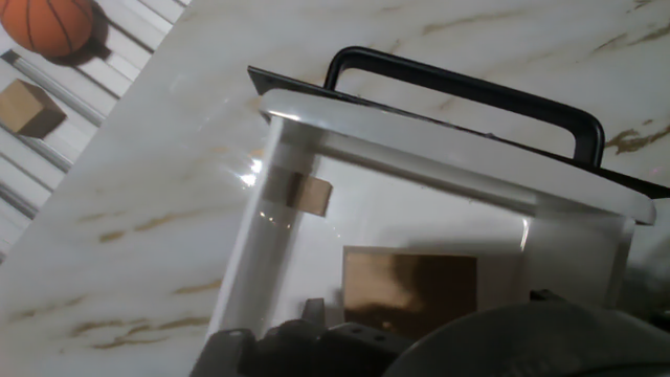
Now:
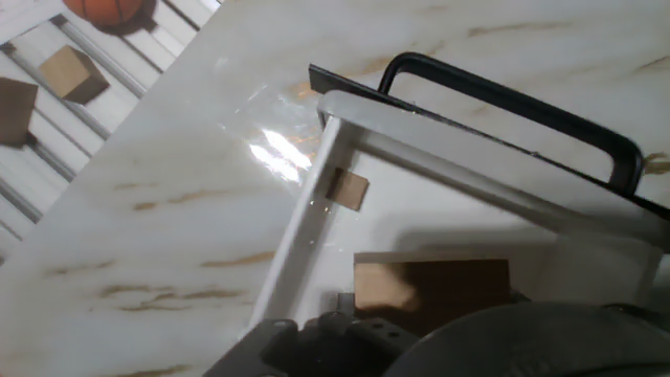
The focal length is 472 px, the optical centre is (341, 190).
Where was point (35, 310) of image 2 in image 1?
[6, 356]
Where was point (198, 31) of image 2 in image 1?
[152, 54]
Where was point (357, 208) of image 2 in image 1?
[322, 214]
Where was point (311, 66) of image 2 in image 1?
[250, 68]
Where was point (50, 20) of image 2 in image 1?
[1, 57]
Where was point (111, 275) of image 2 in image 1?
[82, 312]
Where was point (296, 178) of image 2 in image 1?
hidden
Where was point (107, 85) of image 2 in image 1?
[63, 116]
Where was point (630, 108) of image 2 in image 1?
[595, 90]
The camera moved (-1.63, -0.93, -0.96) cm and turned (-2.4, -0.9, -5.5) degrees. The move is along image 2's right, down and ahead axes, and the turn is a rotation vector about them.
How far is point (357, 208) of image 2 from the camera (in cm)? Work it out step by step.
In image 1: (322, 214)
Lens distortion: small
Corrected for the turn = (322, 214) rotated by (2.4, 0.9, 5.5) degrees = (328, 193)
Shift in x = 328 - 357 = -29 px
Pixels from centre = 328 - 341 = -13 px
Depth = (focal length * move right - pixels from centre * move ahead) / shift = (472 * (-1.63) - (-13) * (-0.96)) / (-29) = (-769.36 - 12.48) / (-29) = -781.84 / (-29) = 27.0 cm
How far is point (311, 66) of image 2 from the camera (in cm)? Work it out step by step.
In image 1: (250, 68)
Lens distortion: small
Corrected for the turn = (250, 68) rotated by (2.4, 0.9, 5.5) degrees = (270, 39)
Shift in x = 270 - 311 = -41 px
Pixels from centre = 270 - 341 = -71 px
Depth = (focal length * move right - pixels from centre * move ahead) / shift = (472 * (-1.63) - (-71) * (-0.96)) / (-41) = (-769.36 - 68.16) / (-41) = -837.52 / (-41) = 20.4 cm
